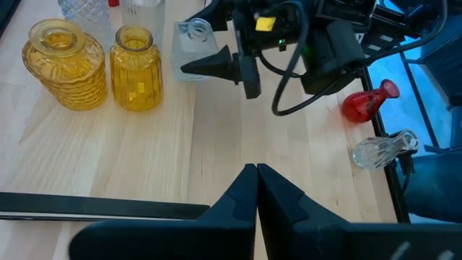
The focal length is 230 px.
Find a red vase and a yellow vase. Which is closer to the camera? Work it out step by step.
Red vase: pixel (362, 105), depth ≈ 49.5 cm
Yellow vase: pixel (135, 55), depth ≈ 23.8 cm
Compare the depths: 23.8 < 49.5
Closer to the camera: yellow vase
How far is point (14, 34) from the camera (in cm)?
34.6
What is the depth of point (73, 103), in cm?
27.4
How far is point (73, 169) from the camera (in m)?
0.267
